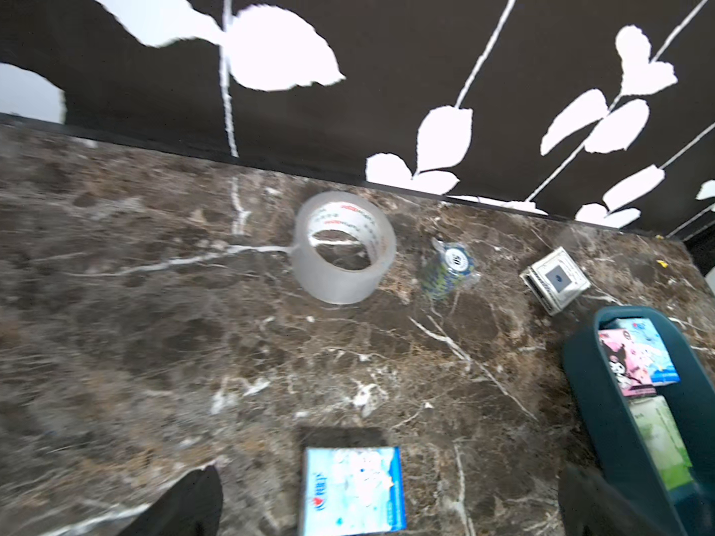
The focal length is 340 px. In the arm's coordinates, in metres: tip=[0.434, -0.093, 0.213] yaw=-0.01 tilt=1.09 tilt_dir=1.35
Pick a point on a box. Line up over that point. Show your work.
Box: at (352, 479)
Spot straight below the gripper: (305, 511)
Offset right in the picture ≈ 0.032 m
Offset up in the picture ≈ 0.019 m
Picture right, in the arm's axes = (cos(yaw), sin(yaw)) = (cos(-0.01), sin(-0.01)) = (1.000, -0.010)
Picture up, in the arm's axes = (-sin(yaw), cos(yaw)) = (0.010, 1.000)
Move = offset right * picture right + offset up * picture up = 0.032 * (1.000, -0.010) + 0.019 * (0.010, 1.000) = (0.032, 0.019) m
Target = tip + move = (0.434, -0.093) + (0.032, 0.019) = (0.466, -0.074) m
Length of the move = sqrt(0.032^2 + 0.019^2) = 0.037 m
Lined up already (within 0.02 m)? 0.037 >= 0.02, so no
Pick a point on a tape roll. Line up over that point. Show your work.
Tape roll: at (336, 210)
Spot straight below the gripper: (305, 511)
Offset right in the picture ≈ -0.005 m (measured parallel to the ground, though from here the point appears right of the landing spot)
Offset up in the picture ≈ 0.249 m
Picture right, in the arm's axes = (cos(yaw), sin(yaw)) = (cos(-0.01), sin(-0.01)) = (1.000, -0.010)
Picture up, in the arm's axes = (-sin(yaw), cos(yaw)) = (0.010, 1.000)
Move = offset right * picture right + offset up * picture up = -0.005 * (1.000, -0.010) + 0.249 * (0.010, 1.000) = (-0.003, 0.249) m
Target = tip + move = (0.434, -0.093) + (-0.003, 0.249) = (0.431, 0.156) m
Length of the move = sqrt((-0.003)^2 + 0.249^2) = 0.249 m
Lined up already (within 0.02 m)? 0.249 >= 0.02, so no
